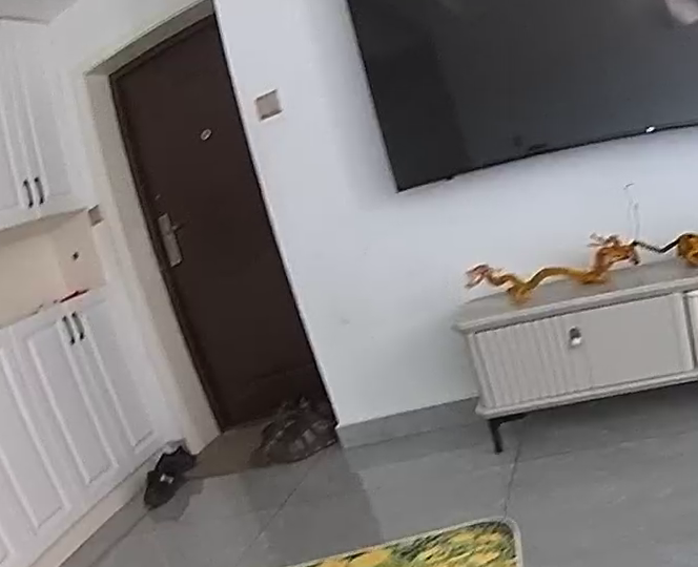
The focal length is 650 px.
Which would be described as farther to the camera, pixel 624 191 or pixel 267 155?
pixel 267 155

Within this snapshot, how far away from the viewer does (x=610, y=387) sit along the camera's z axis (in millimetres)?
1676

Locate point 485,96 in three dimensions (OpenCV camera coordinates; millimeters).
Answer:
(372, -580, 1884)

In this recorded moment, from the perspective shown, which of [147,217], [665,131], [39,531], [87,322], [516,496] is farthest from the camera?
[147,217]

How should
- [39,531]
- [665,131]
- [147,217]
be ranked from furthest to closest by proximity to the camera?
[147,217] > [39,531] > [665,131]

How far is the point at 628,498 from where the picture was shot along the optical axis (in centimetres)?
132.2

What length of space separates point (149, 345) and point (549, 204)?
200.5 centimetres

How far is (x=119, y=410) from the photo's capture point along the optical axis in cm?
286.8

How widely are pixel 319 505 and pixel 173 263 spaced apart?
171.2 cm

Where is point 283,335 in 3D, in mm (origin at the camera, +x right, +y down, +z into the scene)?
(-307, 232, 3034)

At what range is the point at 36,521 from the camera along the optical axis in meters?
2.225

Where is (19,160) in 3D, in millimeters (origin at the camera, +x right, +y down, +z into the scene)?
(-1521, -653, 2664)

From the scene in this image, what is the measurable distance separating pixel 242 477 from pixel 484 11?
6.154 feet

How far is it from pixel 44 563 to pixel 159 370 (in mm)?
1114

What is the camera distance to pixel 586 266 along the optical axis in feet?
6.258

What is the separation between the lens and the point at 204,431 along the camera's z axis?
3.171 metres

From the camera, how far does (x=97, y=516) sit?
8.267ft

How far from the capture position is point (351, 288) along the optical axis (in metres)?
2.217

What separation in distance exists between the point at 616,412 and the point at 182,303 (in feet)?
7.218

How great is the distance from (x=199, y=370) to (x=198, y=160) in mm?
1041

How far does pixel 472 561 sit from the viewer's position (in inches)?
20.49

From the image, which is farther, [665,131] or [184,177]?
[184,177]

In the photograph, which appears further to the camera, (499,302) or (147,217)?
(147,217)
